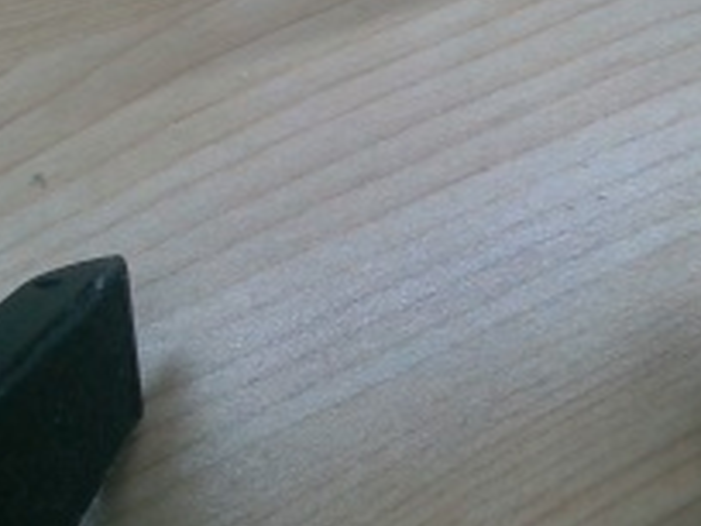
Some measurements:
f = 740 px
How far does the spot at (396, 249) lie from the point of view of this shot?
11.3 centimeters
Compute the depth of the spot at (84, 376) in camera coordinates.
7.5 centimeters
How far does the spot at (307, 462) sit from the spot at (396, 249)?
3.4 centimeters
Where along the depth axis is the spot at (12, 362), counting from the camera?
6.5 centimeters
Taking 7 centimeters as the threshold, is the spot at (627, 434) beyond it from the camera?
Yep
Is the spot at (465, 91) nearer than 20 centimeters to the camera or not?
Yep
